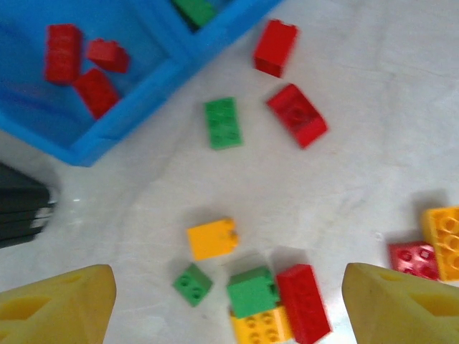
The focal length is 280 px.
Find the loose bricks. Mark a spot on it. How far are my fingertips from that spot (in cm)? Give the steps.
Where the fingertips would meet: pixel (227, 279), depth ≈ 9.3 cm
Loose bricks: pixel (222, 123), depth ≈ 28.2 cm
Ahead = object depth - fingertip depth = 28.2 - 9.3 = 18.9 cm
Right of the fingertips ≈ -0.4 cm
Down from the fingertips ≈ -8.5 cm
Straight-line distance = √(ahead² + right² + down²) = √(18.9² + (-0.4)² + (-8.5)²) = 20.7 cm
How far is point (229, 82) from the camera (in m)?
0.303
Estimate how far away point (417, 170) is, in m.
0.270
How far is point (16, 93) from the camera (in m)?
0.255
